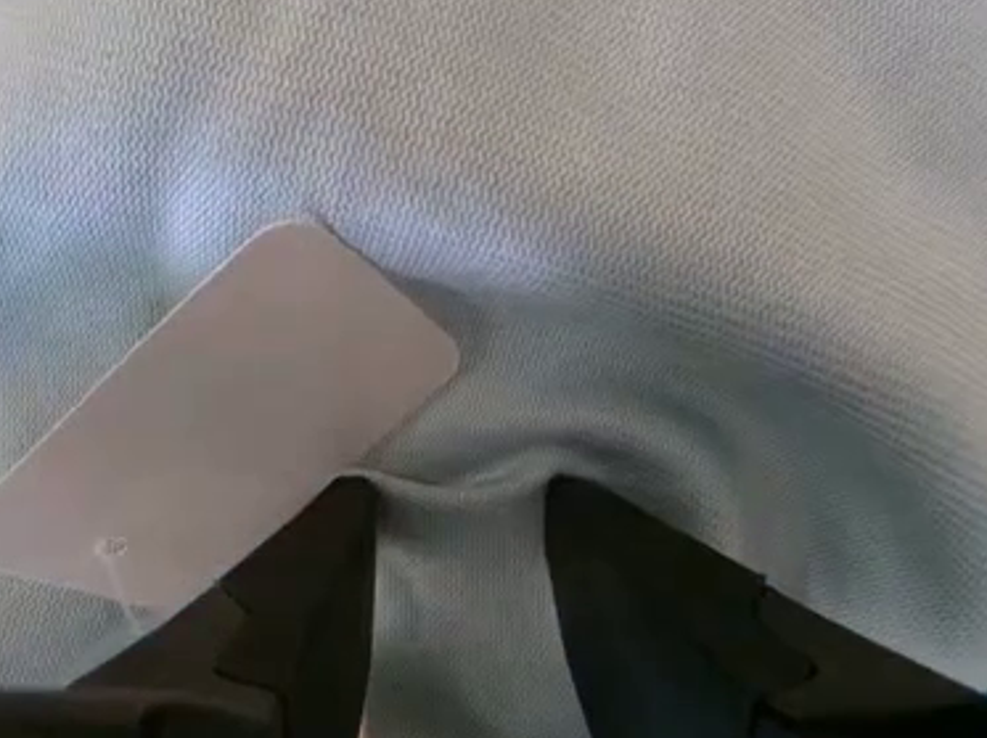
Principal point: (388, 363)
(1) Taking the point where the gripper's fingers meet when closed as the origin, give the x, y, z location of the white label in millimetres along the camera axes, x right, y up, z backward.
Solution: (-21, 20, 10)
